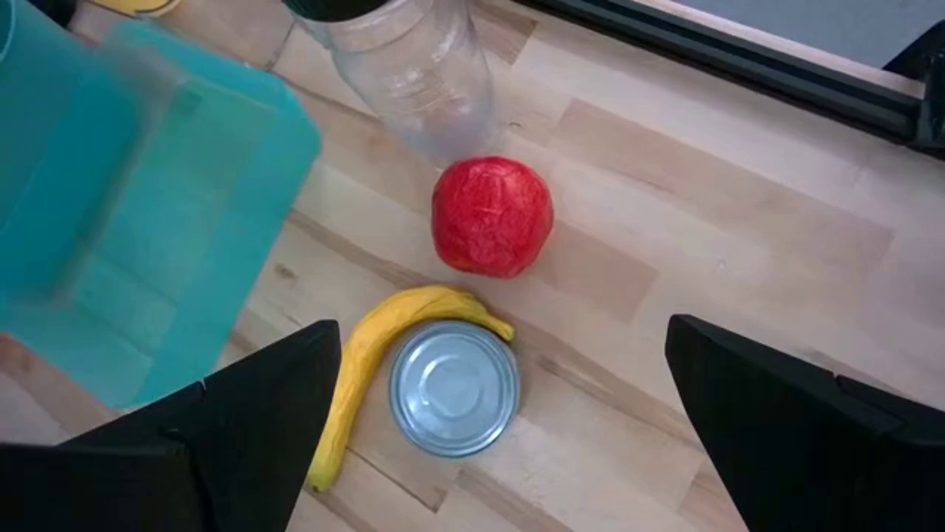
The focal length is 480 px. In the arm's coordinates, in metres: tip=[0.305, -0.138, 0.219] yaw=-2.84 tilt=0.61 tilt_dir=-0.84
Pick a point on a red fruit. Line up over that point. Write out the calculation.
Red fruit: at (492, 217)
Going straight down, the gripper lands at: (579, 352)
Error right in the image ≈ -0.042 m
Error up in the image ≈ 0.075 m
Image right, in the arm's axes = (cos(yaw), sin(yaw)) = (cos(-2.84), sin(-2.84)) = (-0.955, -0.297)
Image up, in the arm's axes = (-sin(yaw), cos(yaw)) = (0.297, -0.955)
Move = error right × image right + error up × image up = -0.042 × (-0.955, -0.297) + 0.075 × (0.297, -0.955) = (0.062, -0.059) m
Goal = tip + move = (0.305, -0.138) + (0.062, -0.059) = (0.367, -0.197) m
Length of the move = √(0.062² + (-0.059)²) = 0.086 m
Already lined up (within 0.02 m)? 0.086 ≥ 0.02, so no
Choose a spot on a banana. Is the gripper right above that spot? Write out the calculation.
Banana: at (369, 368)
Going straight down, the gripper lands at: (579, 352)
Error right in the image ≈ -0.141 m
Error up in the image ≈ -0.013 m
Image right, in the arm's axes = (cos(yaw), sin(yaw)) = (cos(-2.84), sin(-2.84)) = (-0.955, -0.297)
Image up, in the arm's axes = (-sin(yaw), cos(yaw)) = (0.297, -0.955)
Move = error right × image right + error up × image up = -0.141 × (-0.955, -0.297) + (-0.013) × (0.297, -0.955) = (0.131, 0.054) m
Goal = tip + move = (0.305, -0.138) + (0.131, 0.054) = (0.436, -0.084) m
Length of the move = √(0.131² + 0.054²) = 0.142 m
Lined up (within 0.02 m)? 0.142 ≥ 0.02, so no
